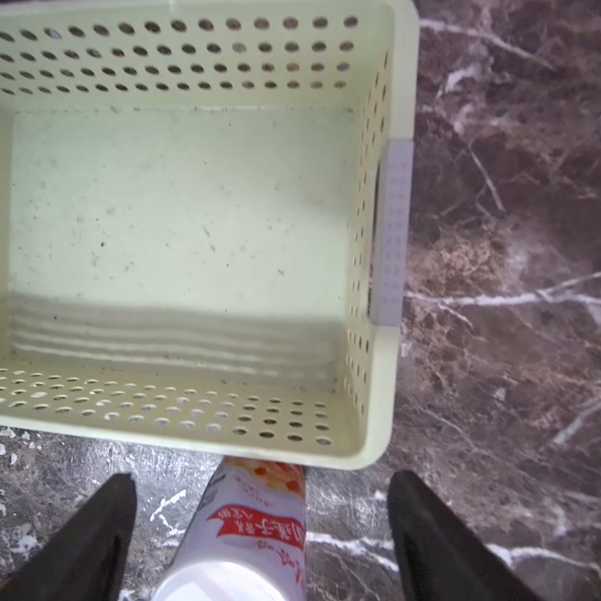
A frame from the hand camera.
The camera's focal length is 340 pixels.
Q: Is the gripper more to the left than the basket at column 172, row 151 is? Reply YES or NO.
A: NO
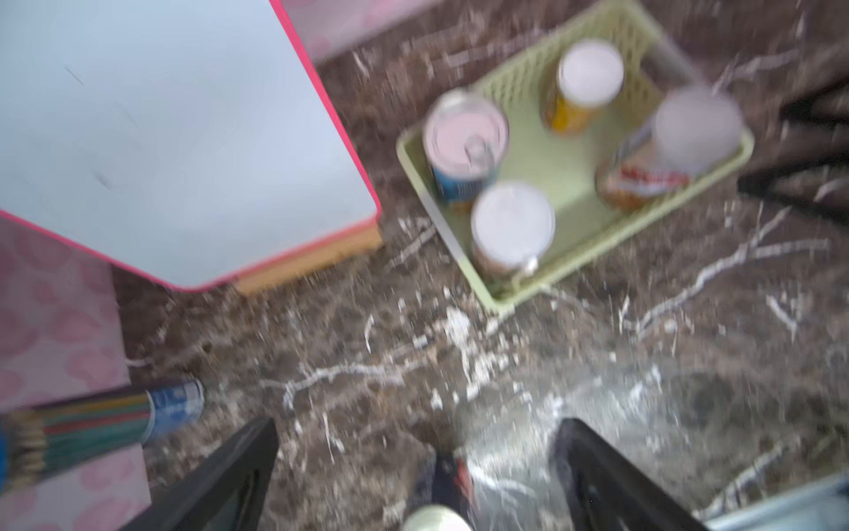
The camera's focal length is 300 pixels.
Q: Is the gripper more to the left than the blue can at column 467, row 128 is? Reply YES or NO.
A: YES
